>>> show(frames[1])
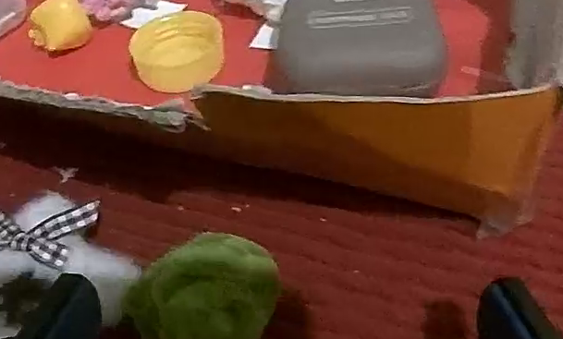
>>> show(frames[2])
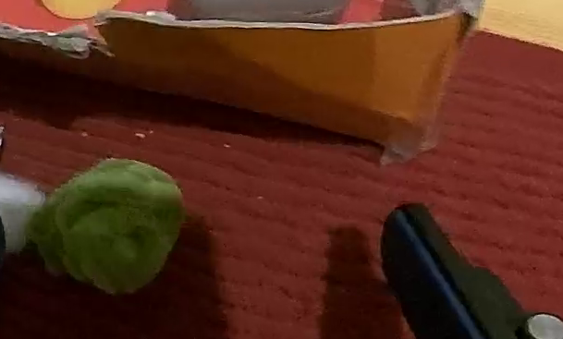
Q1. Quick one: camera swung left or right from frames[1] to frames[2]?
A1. Right

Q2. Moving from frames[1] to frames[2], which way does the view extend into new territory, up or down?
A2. Down

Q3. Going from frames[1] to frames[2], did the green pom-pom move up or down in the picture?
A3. Up

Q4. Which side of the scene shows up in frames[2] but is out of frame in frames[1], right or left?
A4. Right

